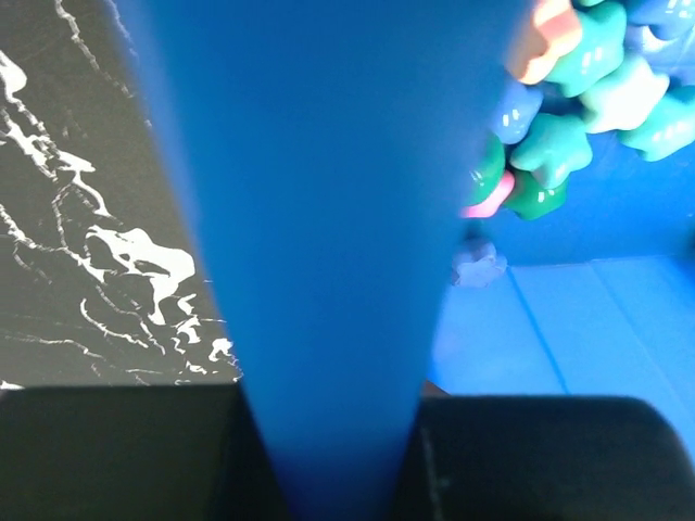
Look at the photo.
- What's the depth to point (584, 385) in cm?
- about 15.2 cm
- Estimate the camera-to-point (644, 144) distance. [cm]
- about 13.3 cm
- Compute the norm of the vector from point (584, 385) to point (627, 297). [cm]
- about 5.4 cm
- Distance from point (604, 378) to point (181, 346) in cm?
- about 18.5 cm
